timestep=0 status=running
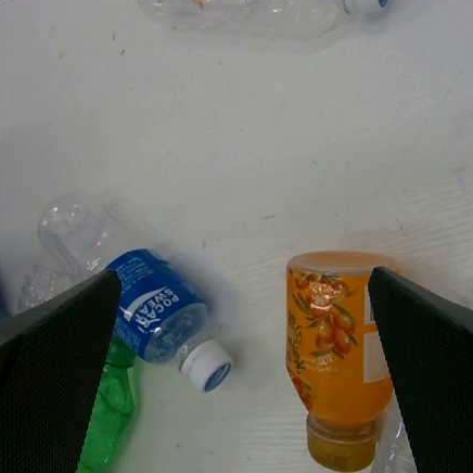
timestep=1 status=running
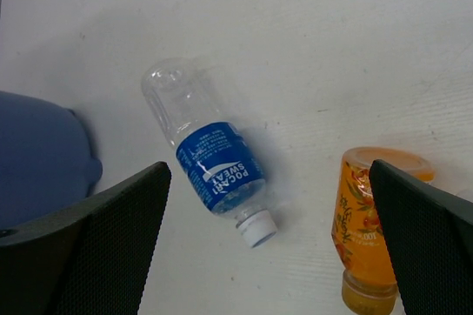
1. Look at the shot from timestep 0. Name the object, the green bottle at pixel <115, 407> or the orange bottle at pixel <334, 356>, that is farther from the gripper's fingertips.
The green bottle
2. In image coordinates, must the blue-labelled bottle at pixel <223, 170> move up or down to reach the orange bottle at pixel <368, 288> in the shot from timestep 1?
Down
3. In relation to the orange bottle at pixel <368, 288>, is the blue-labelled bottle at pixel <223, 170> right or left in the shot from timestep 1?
Left
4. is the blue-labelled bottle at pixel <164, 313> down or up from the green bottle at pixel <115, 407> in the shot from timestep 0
Up
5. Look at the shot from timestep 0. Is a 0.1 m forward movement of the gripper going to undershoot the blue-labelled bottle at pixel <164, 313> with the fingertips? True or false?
False
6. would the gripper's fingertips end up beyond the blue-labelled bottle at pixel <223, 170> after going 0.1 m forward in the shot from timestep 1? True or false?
True
